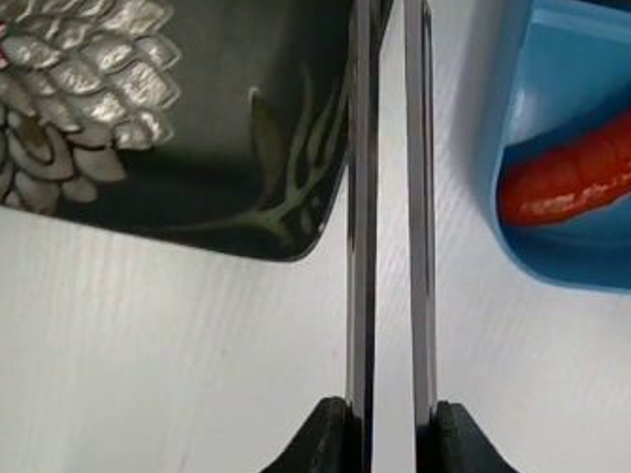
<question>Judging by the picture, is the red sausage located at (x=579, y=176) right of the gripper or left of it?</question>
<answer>Right.</answer>
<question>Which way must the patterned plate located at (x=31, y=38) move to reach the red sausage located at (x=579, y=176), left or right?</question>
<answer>Right.</answer>
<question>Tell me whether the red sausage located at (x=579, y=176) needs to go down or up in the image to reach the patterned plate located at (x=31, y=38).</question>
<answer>Up.</answer>
